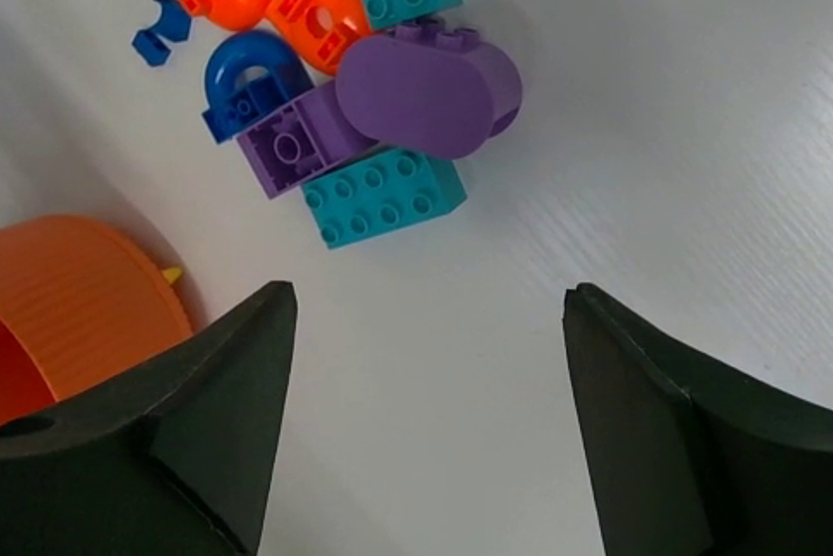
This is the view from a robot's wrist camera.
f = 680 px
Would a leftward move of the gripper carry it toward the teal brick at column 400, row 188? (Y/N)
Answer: Y.
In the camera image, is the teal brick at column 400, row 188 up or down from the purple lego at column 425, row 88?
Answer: Down.
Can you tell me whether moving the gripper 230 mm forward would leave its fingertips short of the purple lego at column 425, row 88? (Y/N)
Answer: N.
